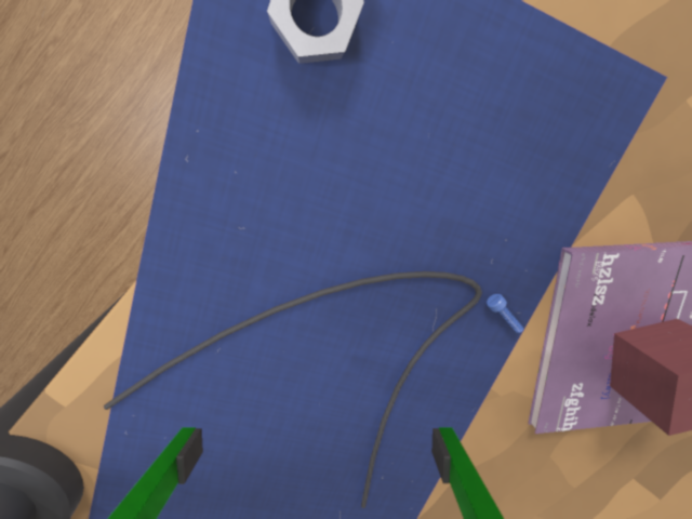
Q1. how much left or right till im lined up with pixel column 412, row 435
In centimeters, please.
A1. 6.4 centimeters to the right

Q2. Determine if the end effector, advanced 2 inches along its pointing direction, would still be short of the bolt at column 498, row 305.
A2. Yes

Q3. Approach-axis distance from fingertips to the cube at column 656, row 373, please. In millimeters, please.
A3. Roughly 90 millimeters

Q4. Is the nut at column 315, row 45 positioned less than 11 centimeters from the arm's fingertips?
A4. No

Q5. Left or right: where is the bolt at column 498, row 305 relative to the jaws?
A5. Right

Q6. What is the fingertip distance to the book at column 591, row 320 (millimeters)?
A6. Roughly 219 millimeters

